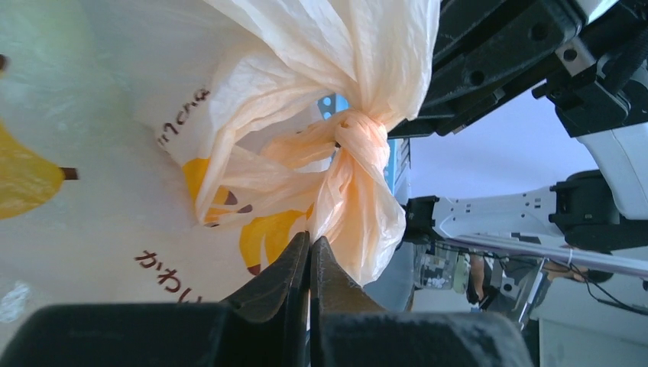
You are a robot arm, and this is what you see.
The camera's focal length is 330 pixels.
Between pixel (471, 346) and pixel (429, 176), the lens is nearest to pixel (471, 346).
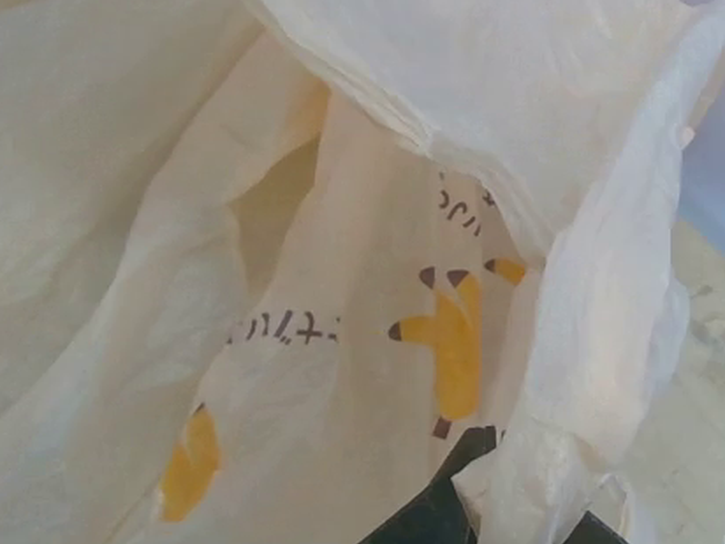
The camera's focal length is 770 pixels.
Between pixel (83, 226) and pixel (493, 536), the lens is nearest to pixel (493, 536).
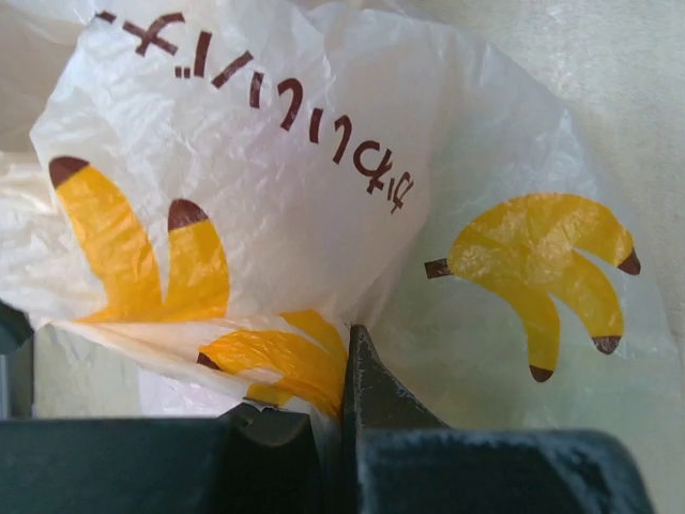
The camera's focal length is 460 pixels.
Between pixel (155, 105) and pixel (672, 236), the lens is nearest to pixel (155, 105).
